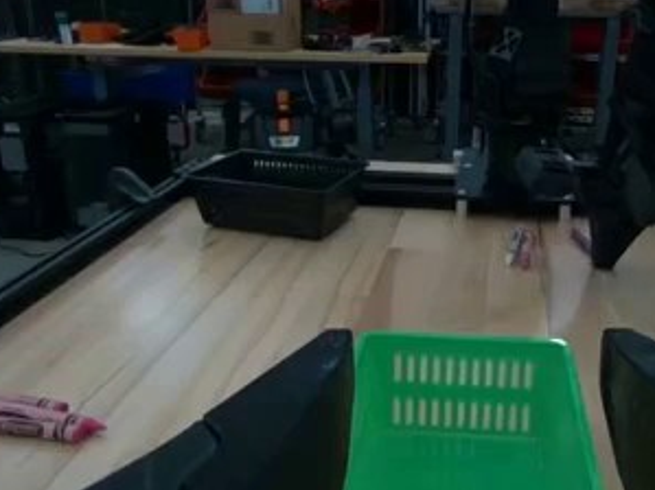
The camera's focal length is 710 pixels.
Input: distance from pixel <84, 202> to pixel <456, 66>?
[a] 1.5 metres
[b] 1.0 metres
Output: a
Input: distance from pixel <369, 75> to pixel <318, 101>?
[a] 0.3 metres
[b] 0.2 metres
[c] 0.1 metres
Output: a
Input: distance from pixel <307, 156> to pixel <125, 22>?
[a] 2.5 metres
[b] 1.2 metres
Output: a
